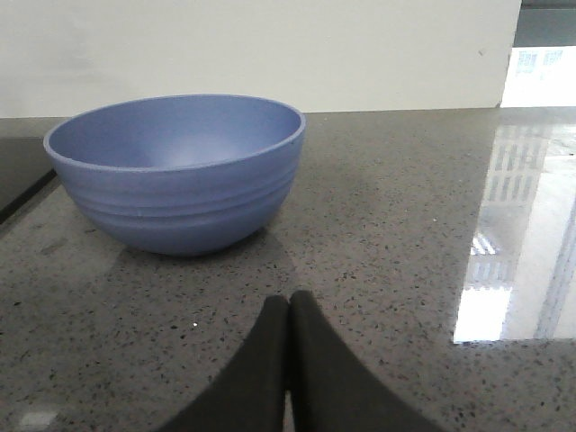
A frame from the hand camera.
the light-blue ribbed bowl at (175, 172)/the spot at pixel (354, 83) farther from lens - The spot at pixel (354, 83)
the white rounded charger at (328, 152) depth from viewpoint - No white rounded charger visible
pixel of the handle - No handle in view
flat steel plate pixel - Not visible
